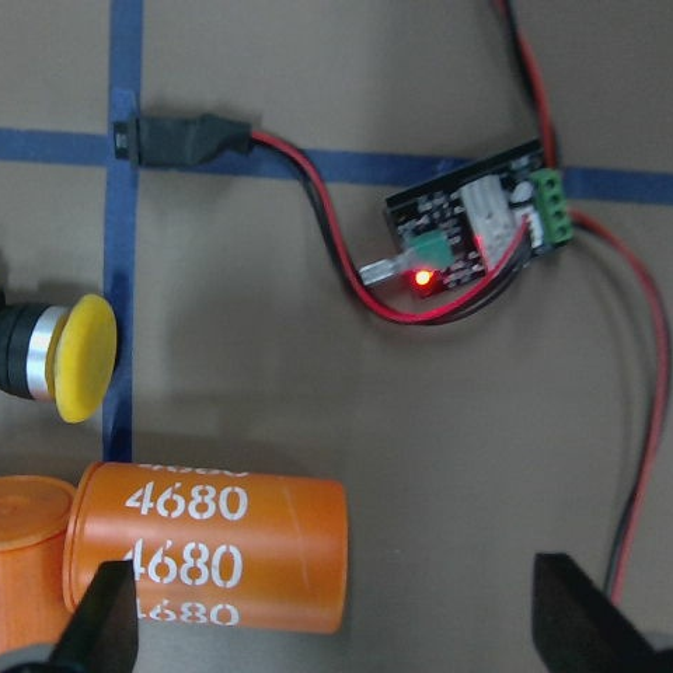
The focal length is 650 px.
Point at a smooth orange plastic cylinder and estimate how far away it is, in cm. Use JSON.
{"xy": [226, 547], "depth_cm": 19.0}
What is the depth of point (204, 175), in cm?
20.6
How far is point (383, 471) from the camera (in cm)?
22.7
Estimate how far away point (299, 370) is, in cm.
22.0
